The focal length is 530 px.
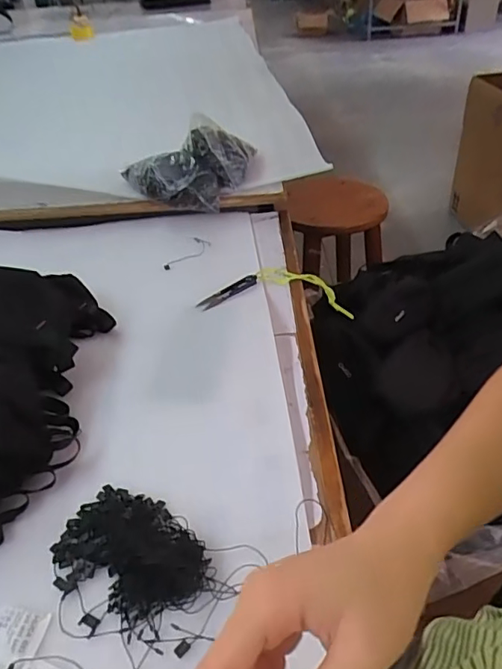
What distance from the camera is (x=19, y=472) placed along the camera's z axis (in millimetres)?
459

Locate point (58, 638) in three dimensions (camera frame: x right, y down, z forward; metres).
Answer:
(-0.136, 0.216, 0.378)

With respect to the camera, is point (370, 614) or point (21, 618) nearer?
point (370, 614)

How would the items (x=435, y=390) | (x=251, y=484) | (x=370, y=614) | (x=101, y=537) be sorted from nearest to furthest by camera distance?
(x=370, y=614), (x=101, y=537), (x=251, y=484), (x=435, y=390)

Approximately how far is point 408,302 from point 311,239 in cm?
47.2

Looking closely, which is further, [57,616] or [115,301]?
[115,301]

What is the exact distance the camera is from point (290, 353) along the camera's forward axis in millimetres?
620

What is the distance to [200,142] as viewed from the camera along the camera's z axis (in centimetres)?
86.8

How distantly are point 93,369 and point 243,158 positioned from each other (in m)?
0.483

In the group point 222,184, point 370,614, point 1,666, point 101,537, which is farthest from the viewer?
point 222,184

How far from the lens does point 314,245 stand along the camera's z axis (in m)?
1.285

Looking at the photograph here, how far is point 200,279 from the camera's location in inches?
30.97

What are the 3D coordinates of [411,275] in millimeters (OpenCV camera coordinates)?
(262, -97, 873)

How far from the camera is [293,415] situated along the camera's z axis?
54.0 cm

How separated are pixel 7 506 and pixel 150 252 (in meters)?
0.429

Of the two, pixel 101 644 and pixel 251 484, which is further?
pixel 251 484

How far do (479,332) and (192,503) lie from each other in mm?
600

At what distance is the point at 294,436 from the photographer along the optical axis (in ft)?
1.687

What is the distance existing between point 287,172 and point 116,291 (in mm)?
1446

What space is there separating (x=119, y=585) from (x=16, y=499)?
12.9 centimetres

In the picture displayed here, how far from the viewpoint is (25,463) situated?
461 mm

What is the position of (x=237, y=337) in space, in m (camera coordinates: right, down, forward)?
(-0.016, 0.004, 0.637)

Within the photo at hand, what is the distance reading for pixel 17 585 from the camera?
0.409 meters
